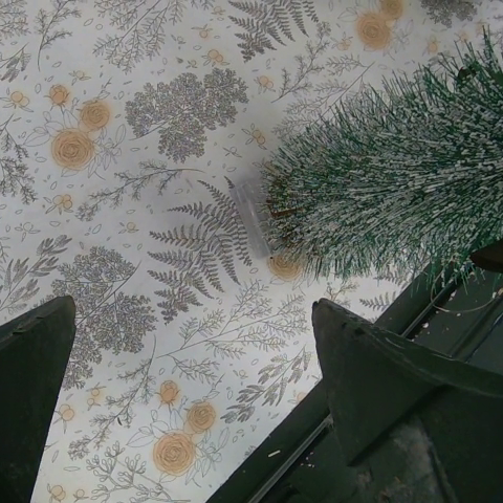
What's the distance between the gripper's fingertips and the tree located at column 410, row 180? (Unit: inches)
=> My estimate: 5.6in.
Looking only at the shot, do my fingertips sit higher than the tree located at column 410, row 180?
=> No.
